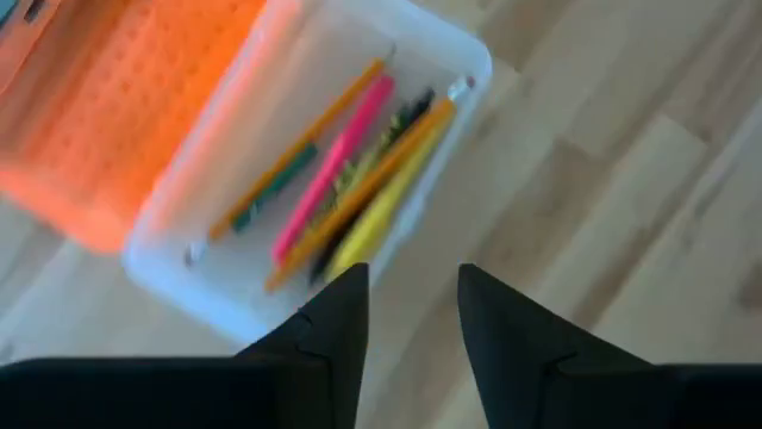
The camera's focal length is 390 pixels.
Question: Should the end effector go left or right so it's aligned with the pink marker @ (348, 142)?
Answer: left

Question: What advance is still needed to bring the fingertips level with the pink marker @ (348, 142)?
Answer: 14.5 cm

